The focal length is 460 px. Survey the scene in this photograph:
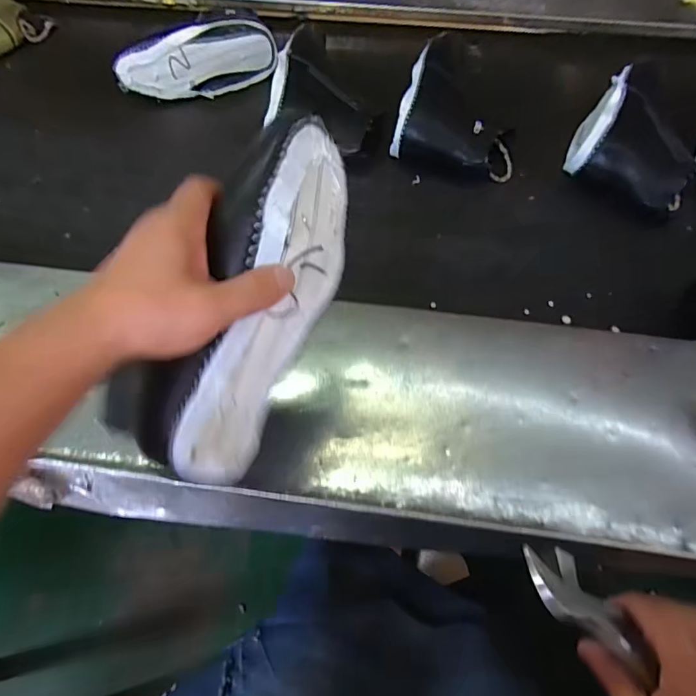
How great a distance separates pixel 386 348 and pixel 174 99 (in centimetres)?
61.7

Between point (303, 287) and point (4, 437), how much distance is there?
0.618 feet

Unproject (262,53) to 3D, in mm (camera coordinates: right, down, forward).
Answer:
(-139, -482, 809)

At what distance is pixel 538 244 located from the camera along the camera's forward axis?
1.952ft

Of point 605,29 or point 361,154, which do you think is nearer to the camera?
point 361,154

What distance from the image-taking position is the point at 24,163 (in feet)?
2.35

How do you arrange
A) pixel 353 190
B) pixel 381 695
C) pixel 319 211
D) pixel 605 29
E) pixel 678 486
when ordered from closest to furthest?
pixel 319 211 → pixel 678 486 → pixel 381 695 → pixel 353 190 → pixel 605 29

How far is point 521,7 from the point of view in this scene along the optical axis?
880 millimetres

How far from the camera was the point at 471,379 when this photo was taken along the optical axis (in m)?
0.45

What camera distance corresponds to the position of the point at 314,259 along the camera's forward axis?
1.054 feet

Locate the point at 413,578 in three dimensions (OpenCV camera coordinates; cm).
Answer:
(8.5, 30.1, 56.5)

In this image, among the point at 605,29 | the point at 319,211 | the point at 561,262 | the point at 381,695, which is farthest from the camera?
the point at 605,29

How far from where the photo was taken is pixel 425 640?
0.52 meters

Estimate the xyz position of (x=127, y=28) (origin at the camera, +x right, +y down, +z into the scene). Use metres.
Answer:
(-0.430, -0.619, 0.972)

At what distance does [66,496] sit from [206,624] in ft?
2.53

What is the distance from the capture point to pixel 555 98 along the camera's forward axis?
75.8 cm

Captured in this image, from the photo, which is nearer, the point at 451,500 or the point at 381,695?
the point at 451,500

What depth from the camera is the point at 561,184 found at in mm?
645

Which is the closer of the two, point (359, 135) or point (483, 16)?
point (359, 135)

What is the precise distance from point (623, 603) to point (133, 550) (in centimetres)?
101.1

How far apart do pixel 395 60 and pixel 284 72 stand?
196 mm

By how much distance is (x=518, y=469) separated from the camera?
404mm

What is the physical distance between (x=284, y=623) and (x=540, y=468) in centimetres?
34.7
